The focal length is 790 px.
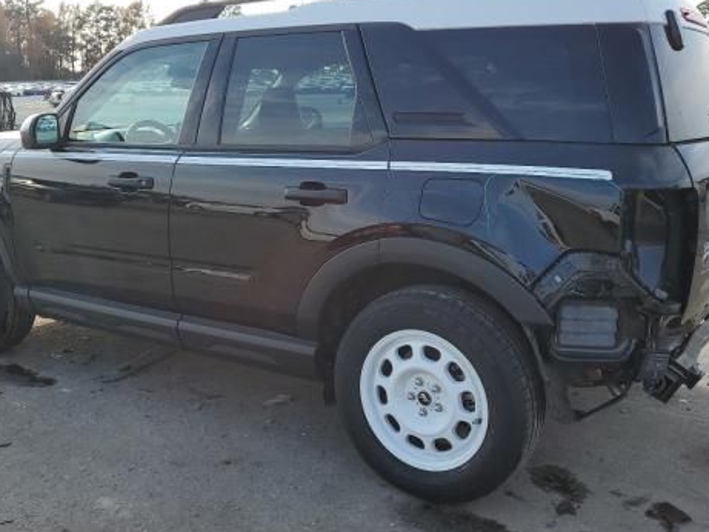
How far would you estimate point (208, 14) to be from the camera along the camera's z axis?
4.12 m

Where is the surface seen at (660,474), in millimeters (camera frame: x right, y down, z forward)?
(1394, 949, 3640)

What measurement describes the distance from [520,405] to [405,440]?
594 mm

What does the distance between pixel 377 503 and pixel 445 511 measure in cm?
29

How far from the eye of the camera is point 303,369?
3637 mm

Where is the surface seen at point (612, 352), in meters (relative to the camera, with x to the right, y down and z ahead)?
(0.96, 0.32, 2.96)

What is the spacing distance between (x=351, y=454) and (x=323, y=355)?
0.53 metres

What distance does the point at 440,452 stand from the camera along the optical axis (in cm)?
335

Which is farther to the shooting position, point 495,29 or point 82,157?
point 82,157

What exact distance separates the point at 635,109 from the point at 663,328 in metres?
0.84

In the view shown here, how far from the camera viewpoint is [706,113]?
330 centimetres

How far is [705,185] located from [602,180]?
435 millimetres

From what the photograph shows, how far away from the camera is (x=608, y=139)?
2903mm

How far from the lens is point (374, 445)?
344 cm

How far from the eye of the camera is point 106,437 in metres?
3.93

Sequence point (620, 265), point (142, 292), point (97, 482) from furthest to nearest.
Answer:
1. point (142, 292)
2. point (97, 482)
3. point (620, 265)

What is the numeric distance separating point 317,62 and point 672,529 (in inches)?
97.3

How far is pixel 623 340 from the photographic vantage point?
2.97m

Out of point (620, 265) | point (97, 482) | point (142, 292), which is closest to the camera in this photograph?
point (620, 265)

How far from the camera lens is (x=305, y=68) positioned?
361 centimetres

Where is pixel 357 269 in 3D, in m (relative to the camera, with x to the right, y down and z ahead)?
(0.01, 0.02, 3.35)

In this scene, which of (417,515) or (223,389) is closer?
(417,515)

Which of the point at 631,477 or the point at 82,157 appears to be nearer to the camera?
the point at 631,477
